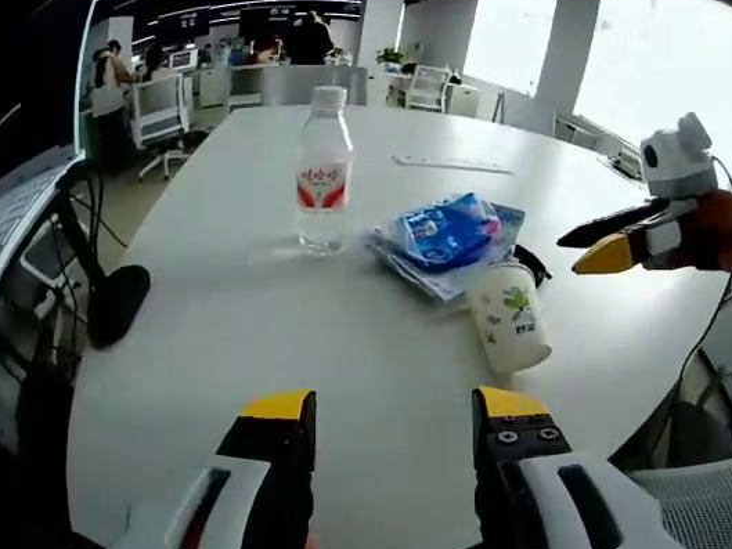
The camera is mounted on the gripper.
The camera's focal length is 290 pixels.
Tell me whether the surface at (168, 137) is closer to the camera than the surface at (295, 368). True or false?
False
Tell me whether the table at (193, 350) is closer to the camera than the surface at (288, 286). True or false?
True
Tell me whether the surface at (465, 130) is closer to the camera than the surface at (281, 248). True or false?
False
